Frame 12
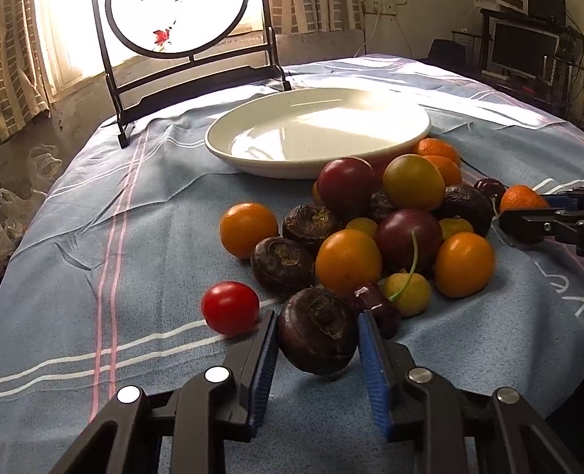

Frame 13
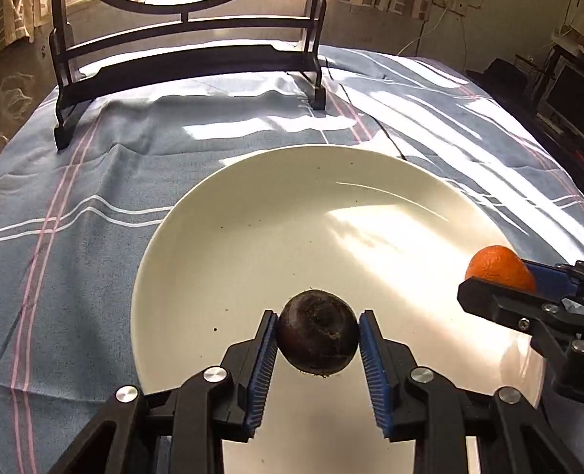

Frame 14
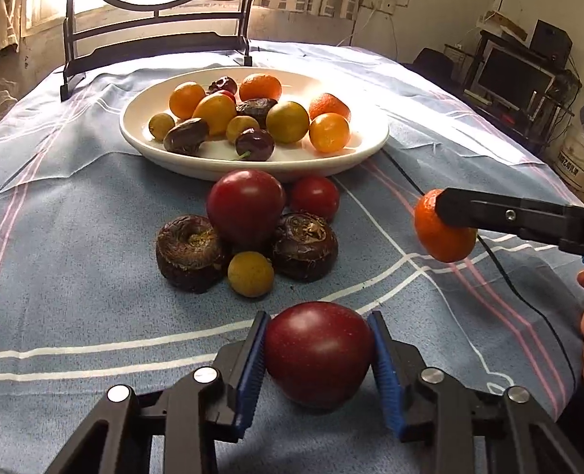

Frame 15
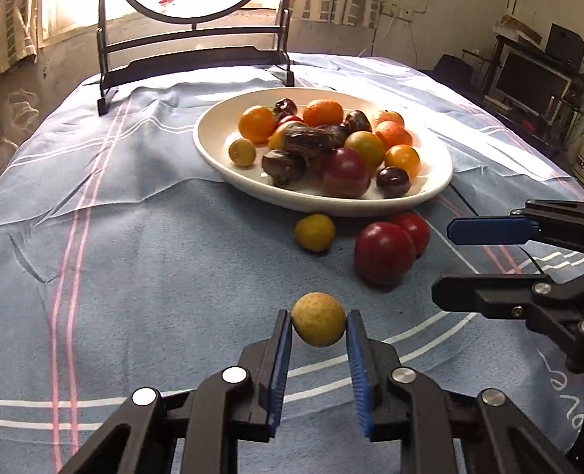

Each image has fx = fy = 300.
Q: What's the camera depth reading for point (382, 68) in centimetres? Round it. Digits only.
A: 70
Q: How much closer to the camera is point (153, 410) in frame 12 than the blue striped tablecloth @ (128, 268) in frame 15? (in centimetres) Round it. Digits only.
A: 11
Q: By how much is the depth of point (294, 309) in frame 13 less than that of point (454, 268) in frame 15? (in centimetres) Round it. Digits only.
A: 8
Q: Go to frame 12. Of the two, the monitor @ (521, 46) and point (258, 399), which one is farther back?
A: monitor @ (521, 46)
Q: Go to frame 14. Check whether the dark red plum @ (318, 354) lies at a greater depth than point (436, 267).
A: no
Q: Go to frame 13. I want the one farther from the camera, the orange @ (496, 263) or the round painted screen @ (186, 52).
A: round painted screen
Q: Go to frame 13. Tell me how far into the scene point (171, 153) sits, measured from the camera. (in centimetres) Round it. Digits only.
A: 27
